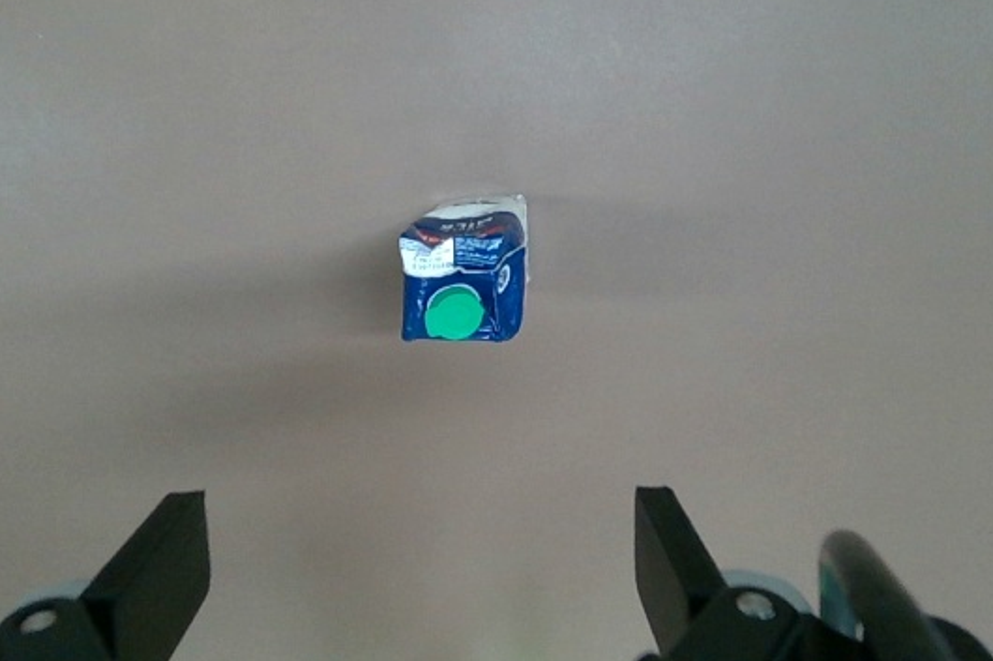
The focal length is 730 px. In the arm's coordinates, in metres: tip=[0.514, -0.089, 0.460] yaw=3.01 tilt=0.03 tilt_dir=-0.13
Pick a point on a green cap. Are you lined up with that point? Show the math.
Green cap: at (454, 309)
Going straight down, the gripper lands at: (459, 288)
Error right in the image ≈ -0.003 m
Error up in the image ≈ -0.013 m
Image right, in the arm's axes = (cos(yaw), sin(yaw)) = (cos(3.01), sin(3.01)) = (-0.991, 0.131)
Image up, in the arm's axes = (-sin(yaw), cos(yaw)) = (-0.131, -0.991)
Move = error right * image right + error up * image up = -0.003 * (-0.991, 0.131) + (-0.013) * (-0.131, -0.991) = (0.005, 0.012) m
New position = tip + move = (0.514, -0.089) + (0.005, 0.012) = (0.519, -0.077) m
Distance to move = sqrt(0.005^2 + 0.012^2) = 0.013 m
Lined up (within 0.02 m)? 0.013 < 0.02, so yes
